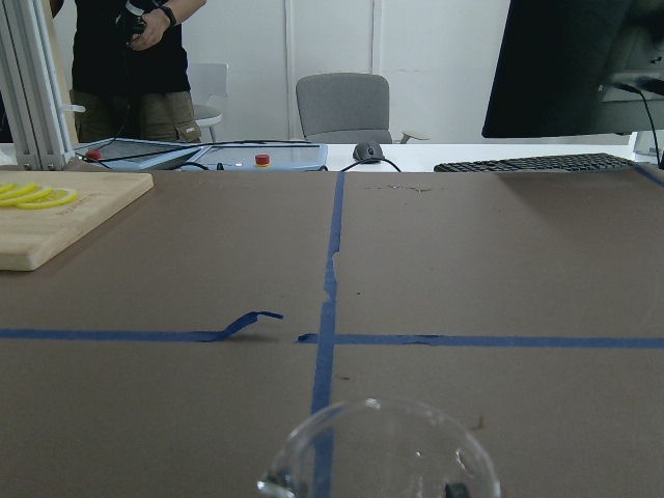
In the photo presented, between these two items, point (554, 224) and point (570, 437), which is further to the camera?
point (554, 224)

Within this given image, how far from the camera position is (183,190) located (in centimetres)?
58.3

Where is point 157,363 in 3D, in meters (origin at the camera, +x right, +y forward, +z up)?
(-0.102, 0.277, -0.067)

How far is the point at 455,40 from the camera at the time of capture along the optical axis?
2344mm

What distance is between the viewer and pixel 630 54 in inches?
27.35

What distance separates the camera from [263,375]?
26.7cm

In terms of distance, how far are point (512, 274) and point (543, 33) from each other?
0.430 metres

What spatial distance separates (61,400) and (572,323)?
0.307 m

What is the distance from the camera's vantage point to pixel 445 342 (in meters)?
0.295

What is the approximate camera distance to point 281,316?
0.303 m

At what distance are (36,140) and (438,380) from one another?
2.008ft

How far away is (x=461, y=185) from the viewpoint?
2.004 ft

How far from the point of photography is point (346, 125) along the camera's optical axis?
2137 mm

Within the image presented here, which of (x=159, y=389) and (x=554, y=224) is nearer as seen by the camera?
(x=159, y=389)

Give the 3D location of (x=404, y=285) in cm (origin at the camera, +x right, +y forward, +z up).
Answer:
(5.4, 36.3, -2.9)

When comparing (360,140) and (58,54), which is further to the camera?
(360,140)

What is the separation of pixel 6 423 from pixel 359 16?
7.883ft

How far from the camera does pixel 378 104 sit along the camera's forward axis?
2.147 m

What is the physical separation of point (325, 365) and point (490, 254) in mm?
206

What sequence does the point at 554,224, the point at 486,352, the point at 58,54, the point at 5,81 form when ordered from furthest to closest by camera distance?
the point at 58,54, the point at 5,81, the point at 554,224, the point at 486,352

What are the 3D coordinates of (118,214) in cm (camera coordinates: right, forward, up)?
(-22.6, 50.5, 3.5)

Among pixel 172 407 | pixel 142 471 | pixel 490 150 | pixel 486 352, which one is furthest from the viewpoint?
pixel 490 150

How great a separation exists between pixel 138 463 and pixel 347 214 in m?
0.339
